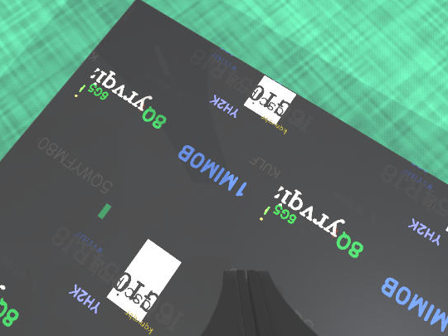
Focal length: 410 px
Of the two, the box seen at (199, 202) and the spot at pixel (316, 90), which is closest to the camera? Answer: the box seen at (199, 202)
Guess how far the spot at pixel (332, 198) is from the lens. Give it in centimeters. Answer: 14.2 centimeters
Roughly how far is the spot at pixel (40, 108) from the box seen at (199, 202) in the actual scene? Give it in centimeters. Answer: 9.8 centimeters
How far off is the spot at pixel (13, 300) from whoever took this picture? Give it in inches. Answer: 5.2 inches
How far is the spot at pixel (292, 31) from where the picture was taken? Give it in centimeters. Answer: 20.0 centimeters
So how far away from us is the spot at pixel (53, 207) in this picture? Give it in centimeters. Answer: 14.1 centimeters
